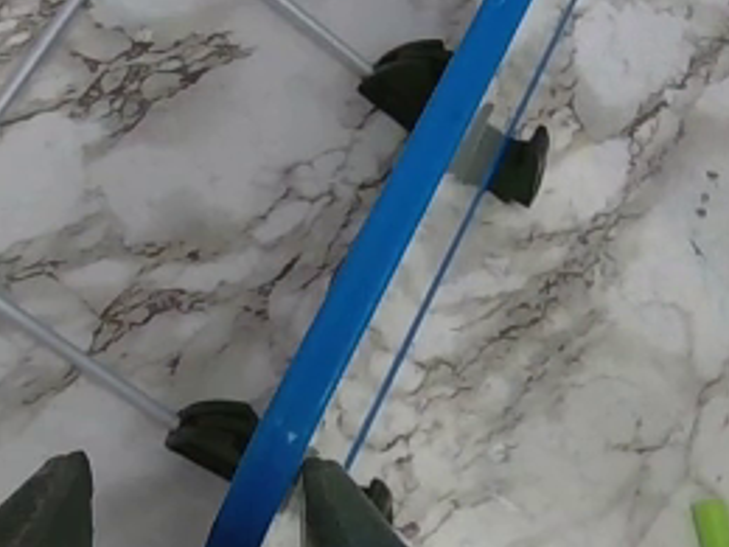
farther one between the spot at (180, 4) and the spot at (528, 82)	the spot at (528, 82)
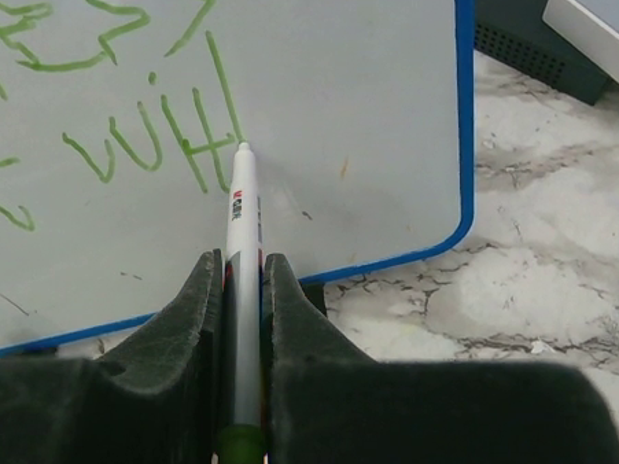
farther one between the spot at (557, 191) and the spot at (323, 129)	the spot at (557, 191)
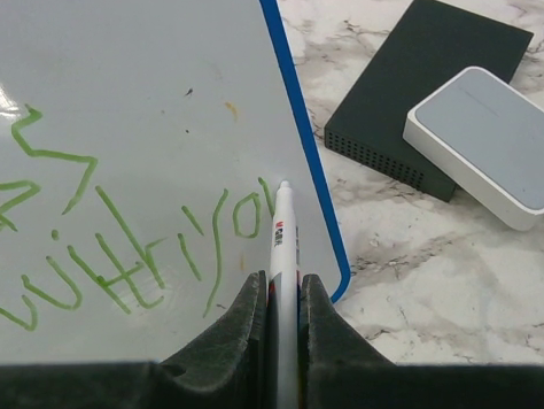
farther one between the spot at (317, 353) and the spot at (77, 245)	the spot at (77, 245)
